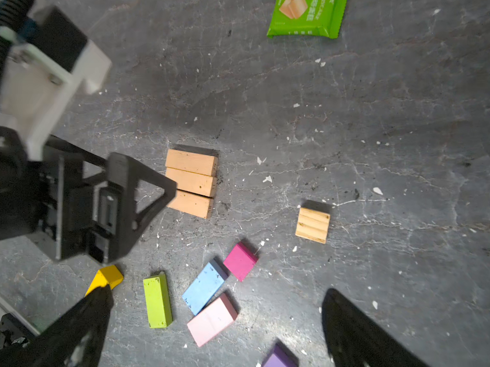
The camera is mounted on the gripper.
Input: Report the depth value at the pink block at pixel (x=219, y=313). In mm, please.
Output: 258
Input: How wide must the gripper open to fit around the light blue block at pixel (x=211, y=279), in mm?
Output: 29
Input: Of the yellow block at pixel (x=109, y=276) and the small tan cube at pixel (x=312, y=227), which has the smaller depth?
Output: small tan cube
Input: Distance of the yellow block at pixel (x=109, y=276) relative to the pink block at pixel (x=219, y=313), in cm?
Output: 17.8
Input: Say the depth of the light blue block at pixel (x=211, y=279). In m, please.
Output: 0.267
